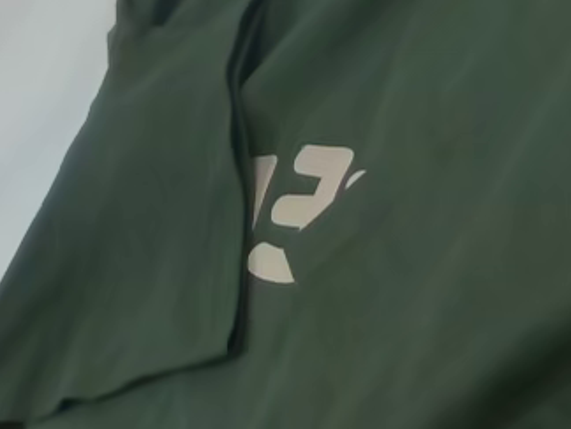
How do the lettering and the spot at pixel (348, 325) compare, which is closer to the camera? spot at pixel (348, 325)
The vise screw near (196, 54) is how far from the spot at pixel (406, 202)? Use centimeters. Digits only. Not found
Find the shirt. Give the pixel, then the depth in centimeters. (476, 219), 31.4 cm
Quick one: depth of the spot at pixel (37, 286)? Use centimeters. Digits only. 49.7
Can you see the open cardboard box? No
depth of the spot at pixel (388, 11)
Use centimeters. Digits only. 40.6
